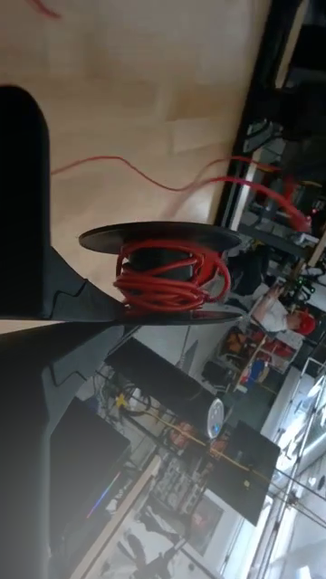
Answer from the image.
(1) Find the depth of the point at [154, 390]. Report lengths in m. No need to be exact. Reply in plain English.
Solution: From the lens, the point at [154, 390] is about 1.02 m away.
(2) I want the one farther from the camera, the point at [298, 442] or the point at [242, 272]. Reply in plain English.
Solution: Comparing the point at [242, 272] and the point at [298, 442], the more distant object is the point at [298, 442].
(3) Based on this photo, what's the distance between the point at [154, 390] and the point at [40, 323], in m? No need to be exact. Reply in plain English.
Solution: The actual distance between the point at [154, 390] and the point at [40, 323] is close to 0.73 m.
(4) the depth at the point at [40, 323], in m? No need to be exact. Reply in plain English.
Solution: The distance from the camera to the point at [40, 323] comes out to 0.36 m.
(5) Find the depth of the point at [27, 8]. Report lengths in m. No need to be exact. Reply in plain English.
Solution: The photo places the point at [27, 8] at a depth of 0.20 m.
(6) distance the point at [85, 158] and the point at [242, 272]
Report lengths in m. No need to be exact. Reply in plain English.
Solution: A string stretched from the point at [85, 158] to the point at [242, 272] would measure 2.77 m.
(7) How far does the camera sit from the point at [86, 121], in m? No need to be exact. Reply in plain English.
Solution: The photo places the point at [86, 121] at a depth of 0.28 m.
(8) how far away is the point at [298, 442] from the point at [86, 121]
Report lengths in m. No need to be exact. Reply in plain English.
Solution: Measured in 3D, the distance from the point at [86, 121] to the point at [298, 442] is 5.67 m.
